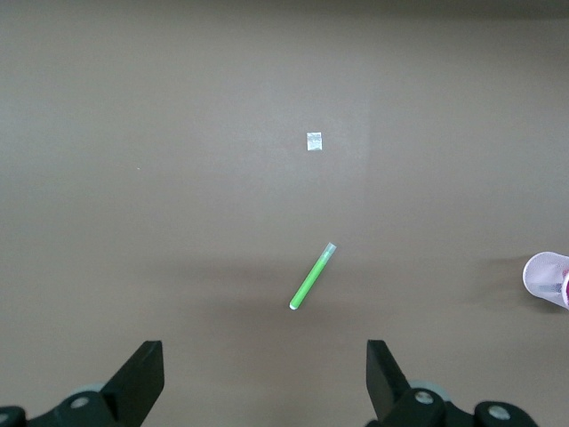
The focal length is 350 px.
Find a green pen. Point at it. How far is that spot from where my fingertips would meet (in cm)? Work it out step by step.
Where the fingertips would meet: pixel (265, 347), depth: about 16.4 cm
Green pen: pixel (297, 300), depth: about 58.8 cm
Ahead = object depth - fingertip depth = 58.8 - 16.4 = 42.4 cm
Right of the fingertips: about 2.8 cm
Down from the fingertips: about 7.9 cm
Distance = sqrt(ahead^2 + right^2 + down^2) = sqrt(42.4^2 + 2.8^2 + 7.9^2) = 43.2 cm
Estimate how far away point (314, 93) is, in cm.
57.2
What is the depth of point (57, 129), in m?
0.582
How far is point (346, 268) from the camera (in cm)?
59.6
